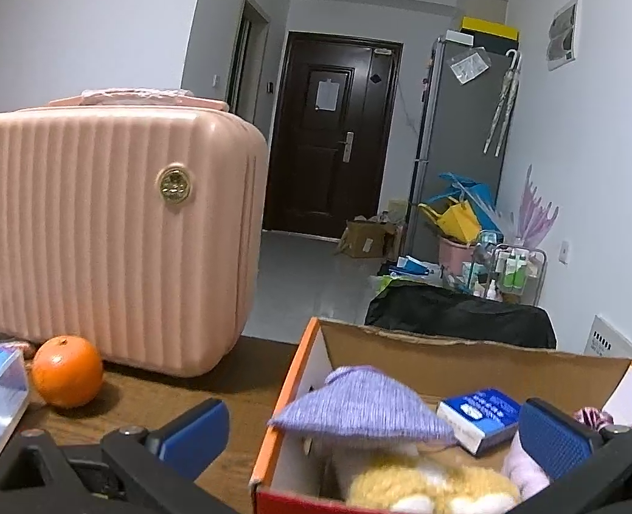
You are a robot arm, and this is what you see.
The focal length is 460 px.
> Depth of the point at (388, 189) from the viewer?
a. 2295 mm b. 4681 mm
b
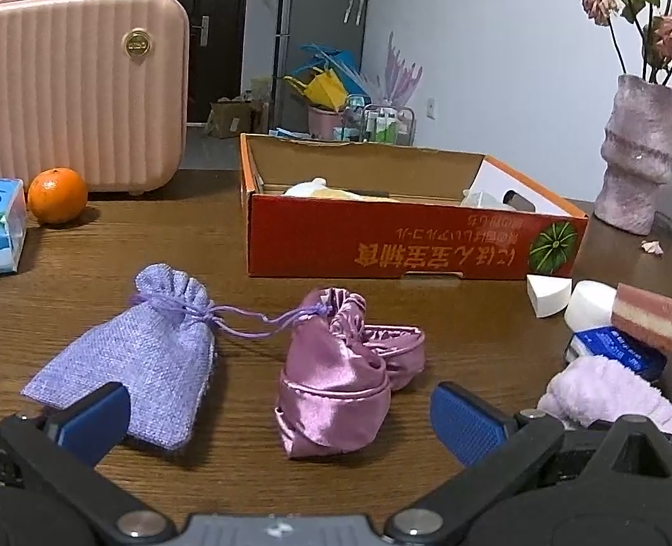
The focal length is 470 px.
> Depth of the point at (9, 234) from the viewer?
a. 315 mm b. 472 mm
a
